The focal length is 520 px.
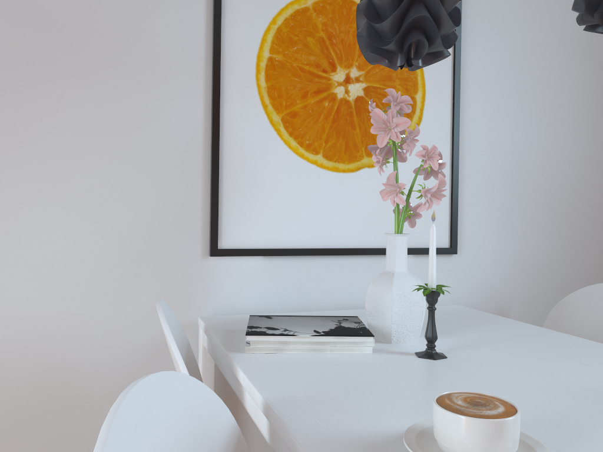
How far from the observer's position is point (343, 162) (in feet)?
5.12

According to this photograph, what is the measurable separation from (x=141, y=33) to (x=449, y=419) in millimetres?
1225

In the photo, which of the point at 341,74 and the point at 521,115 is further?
the point at 521,115

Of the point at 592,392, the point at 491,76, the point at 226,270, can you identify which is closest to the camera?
the point at 592,392

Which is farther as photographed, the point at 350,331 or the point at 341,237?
the point at 341,237

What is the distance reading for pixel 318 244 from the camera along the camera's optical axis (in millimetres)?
1542

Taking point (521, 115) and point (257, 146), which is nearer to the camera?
point (257, 146)

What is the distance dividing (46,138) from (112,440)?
1050 millimetres

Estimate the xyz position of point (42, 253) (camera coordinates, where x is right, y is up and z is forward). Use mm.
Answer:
(-617, -84, 1322)

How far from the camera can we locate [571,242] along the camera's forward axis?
185 centimetres

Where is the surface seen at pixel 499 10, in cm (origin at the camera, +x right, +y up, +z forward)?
(71, 70, 174)

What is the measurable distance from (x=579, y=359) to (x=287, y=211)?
0.81 metres

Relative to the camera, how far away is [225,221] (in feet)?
4.77

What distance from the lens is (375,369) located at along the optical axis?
3.12 feet

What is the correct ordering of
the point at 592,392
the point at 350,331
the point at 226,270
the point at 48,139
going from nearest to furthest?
the point at 592,392 < the point at 350,331 < the point at 48,139 < the point at 226,270

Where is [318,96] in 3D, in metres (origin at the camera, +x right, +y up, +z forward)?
(0.10, 0.37, 1.54)

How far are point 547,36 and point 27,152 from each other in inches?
66.7

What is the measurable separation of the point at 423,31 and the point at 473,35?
1.02 m

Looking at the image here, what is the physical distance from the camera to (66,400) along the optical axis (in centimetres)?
134

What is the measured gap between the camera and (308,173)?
60.2 inches

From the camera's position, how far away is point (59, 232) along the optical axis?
1333 mm

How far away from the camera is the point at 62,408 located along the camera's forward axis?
1.34 metres

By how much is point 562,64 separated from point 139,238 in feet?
5.07
